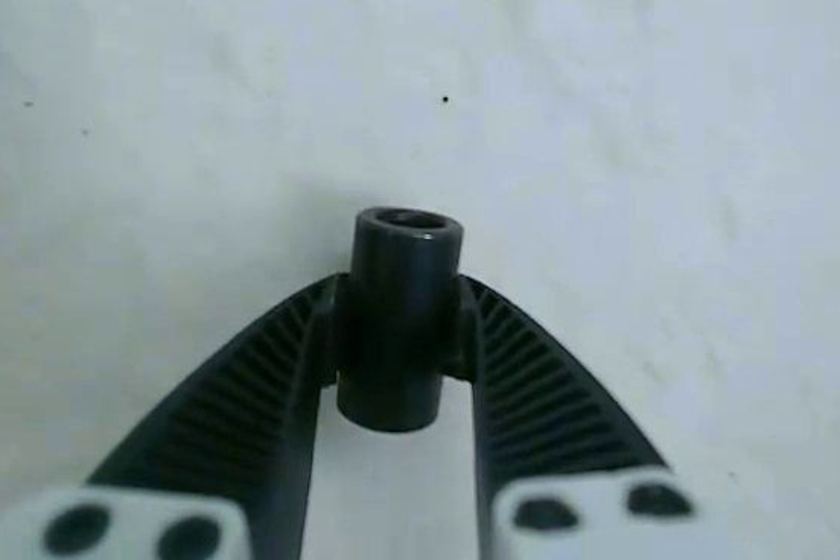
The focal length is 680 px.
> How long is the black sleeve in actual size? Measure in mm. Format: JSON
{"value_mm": 38}
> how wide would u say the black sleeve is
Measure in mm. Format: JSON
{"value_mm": 24}
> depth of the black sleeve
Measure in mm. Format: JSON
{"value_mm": 114}
